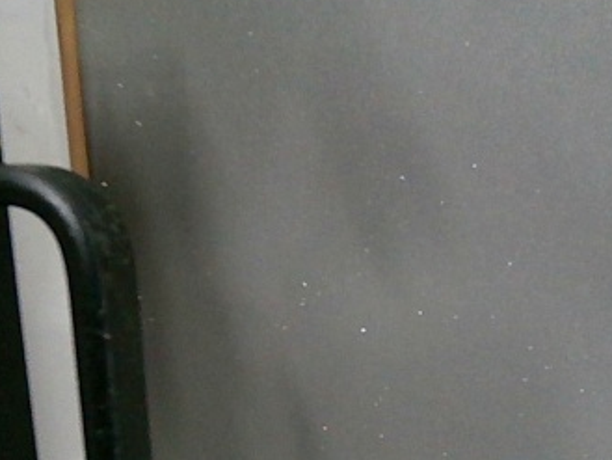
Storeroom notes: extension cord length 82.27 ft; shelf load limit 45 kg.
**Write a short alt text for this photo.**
Curved black bar beside a grey surface

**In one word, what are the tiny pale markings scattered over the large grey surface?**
Specks

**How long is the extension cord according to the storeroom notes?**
The extension cord is 82.27 ft long.

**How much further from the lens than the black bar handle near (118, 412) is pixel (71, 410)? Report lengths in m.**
0.059 m

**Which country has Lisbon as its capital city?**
Lisbon is the capital of Portugal.

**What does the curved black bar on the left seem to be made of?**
It seems to be made of painted metal.

